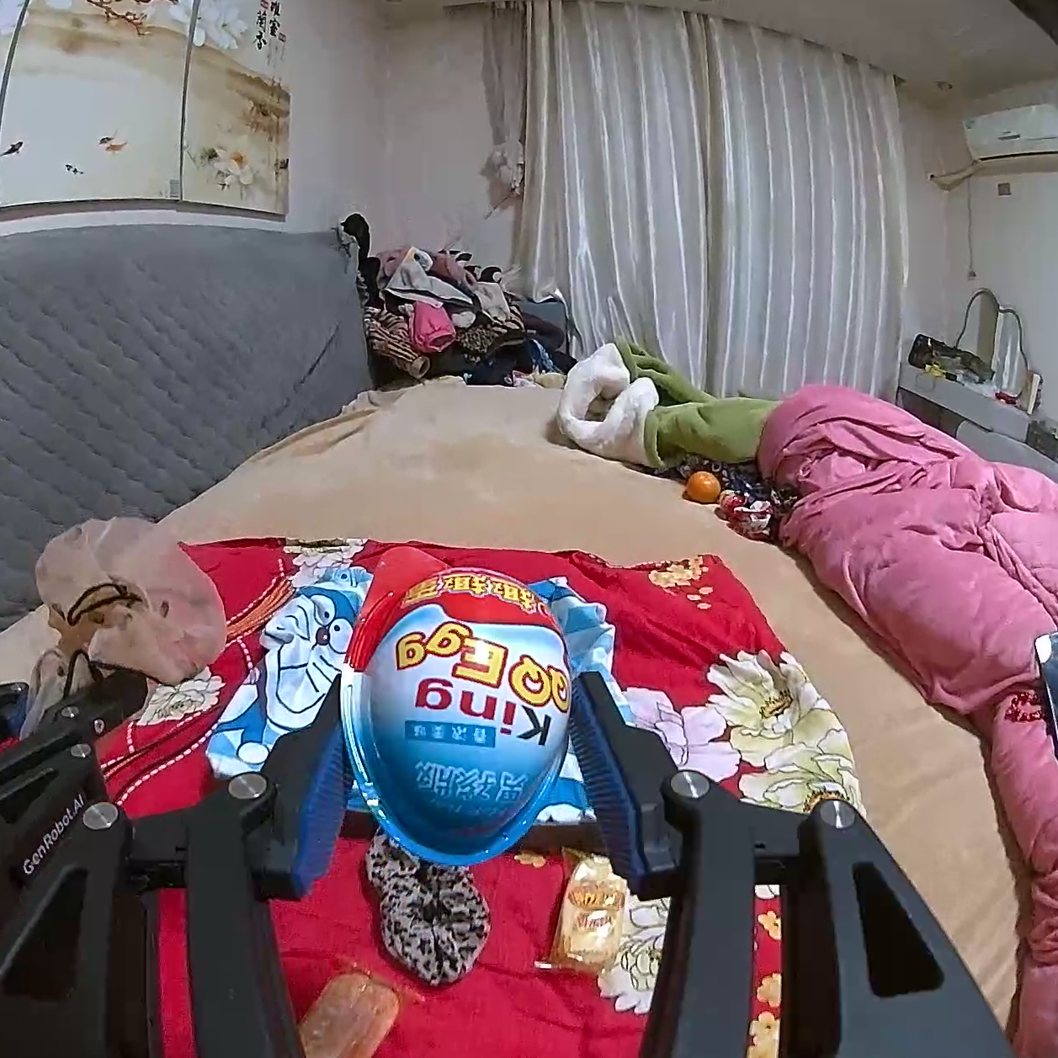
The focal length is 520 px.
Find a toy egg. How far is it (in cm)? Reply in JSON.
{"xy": [454, 714], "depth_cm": 8.7}
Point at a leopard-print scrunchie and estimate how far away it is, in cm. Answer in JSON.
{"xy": [435, 915], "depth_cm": 25.7}
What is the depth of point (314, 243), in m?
1.480
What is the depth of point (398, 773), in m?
0.086
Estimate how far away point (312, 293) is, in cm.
139.9
